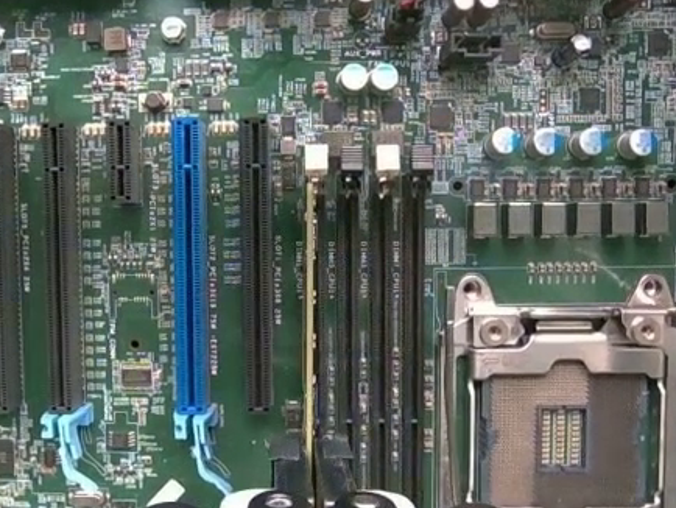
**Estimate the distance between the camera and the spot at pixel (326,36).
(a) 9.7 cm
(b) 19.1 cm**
(b)

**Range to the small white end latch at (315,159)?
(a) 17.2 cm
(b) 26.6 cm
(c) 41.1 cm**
(a)

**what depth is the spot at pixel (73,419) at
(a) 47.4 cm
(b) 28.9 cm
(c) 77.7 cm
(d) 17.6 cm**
(d)

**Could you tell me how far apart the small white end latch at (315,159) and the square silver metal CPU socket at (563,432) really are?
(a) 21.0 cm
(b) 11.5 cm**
(b)

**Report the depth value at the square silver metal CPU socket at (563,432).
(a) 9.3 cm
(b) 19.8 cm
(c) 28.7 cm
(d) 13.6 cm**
(b)

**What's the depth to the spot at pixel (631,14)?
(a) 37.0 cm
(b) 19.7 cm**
(b)

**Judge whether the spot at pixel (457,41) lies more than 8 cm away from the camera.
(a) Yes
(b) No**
(a)

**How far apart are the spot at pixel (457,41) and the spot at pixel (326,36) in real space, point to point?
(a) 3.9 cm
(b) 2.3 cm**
(a)

